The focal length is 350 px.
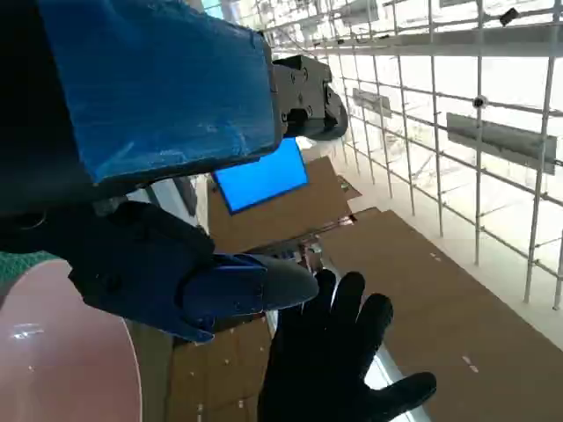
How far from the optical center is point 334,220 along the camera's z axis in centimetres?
382.6

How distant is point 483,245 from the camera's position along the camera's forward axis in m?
3.24

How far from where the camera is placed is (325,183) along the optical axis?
13.126 feet

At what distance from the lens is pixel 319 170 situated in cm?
407.3
